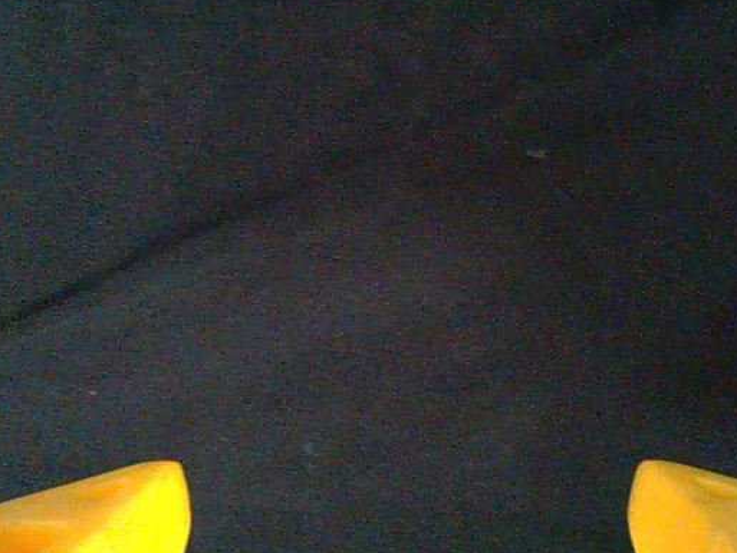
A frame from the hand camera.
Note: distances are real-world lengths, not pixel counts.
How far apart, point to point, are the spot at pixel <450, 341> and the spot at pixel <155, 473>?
approx 6.1 centimetres
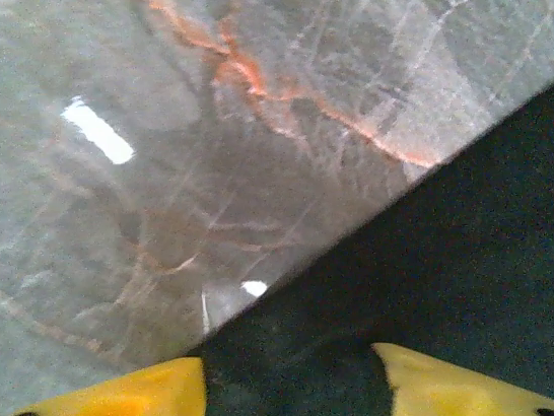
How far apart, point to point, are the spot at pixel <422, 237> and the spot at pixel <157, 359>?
approx 6.7 centimetres
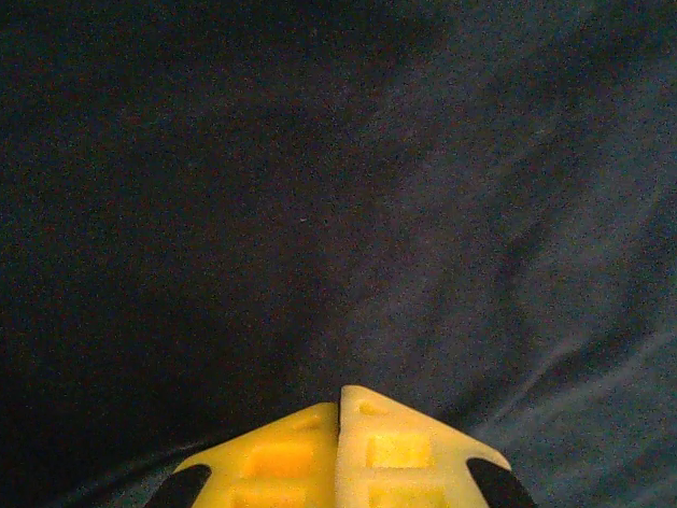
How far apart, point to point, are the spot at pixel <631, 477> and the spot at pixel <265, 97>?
approx 27.1 centimetres
